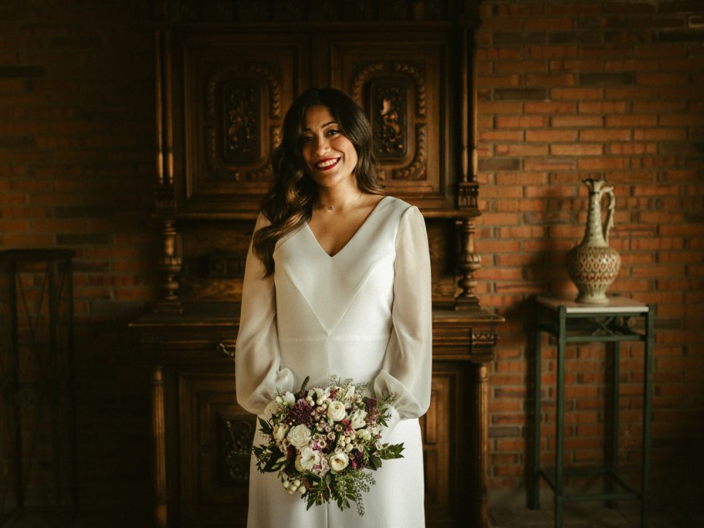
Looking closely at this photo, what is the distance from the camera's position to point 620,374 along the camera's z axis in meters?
3.45

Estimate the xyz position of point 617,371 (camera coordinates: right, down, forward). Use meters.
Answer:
(1.45, 0.59, 3.35)

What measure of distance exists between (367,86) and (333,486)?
6.74 ft

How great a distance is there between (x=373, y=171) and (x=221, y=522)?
6.38ft

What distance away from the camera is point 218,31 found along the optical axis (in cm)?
295

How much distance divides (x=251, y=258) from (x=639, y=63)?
2626 millimetres

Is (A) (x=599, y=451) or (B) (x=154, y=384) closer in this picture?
(B) (x=154, y=384)

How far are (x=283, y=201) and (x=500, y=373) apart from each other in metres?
2.02

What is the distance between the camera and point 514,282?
134 inches

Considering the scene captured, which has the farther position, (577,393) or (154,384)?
(577,393)

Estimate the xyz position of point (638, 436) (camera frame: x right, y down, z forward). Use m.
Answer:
(1.61, 0.97, 3.46)

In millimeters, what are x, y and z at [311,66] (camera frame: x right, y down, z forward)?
(-199, -972, 2980)

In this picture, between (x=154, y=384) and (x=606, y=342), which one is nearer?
(x=154, y=384)

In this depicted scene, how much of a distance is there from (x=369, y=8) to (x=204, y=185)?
1.18m

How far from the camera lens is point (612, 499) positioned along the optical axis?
3059mm

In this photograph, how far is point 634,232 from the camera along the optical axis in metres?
3.41

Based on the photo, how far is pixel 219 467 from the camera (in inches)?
114

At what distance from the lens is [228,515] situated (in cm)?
290

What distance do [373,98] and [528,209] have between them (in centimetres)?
108

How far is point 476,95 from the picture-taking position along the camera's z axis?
301 centimetres

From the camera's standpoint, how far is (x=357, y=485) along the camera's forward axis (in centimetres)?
165
